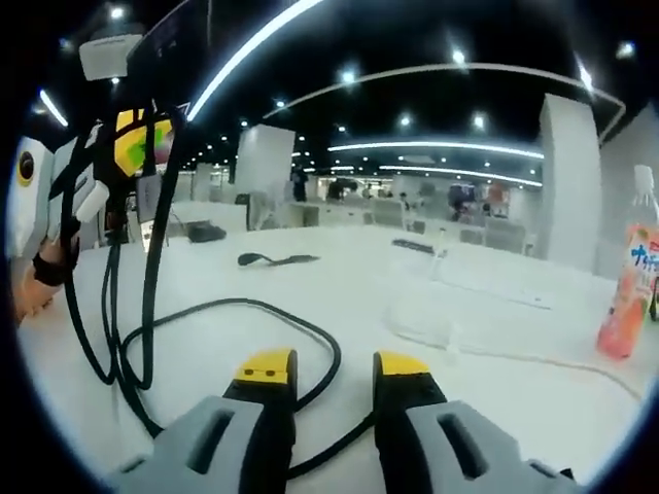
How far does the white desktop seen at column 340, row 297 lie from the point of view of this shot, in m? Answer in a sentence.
The depth is 0.24 m.
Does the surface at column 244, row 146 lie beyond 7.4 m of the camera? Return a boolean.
false
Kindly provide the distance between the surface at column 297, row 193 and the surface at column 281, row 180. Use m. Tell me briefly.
Best guess: 0.44 m.
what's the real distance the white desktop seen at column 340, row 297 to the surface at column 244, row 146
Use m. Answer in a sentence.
The distance is about 4.84 m.
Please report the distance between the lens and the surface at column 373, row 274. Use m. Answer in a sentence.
I'd say 0.32 m.
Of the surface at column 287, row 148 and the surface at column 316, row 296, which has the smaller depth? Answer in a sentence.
That's the surface at column 316, row 296.
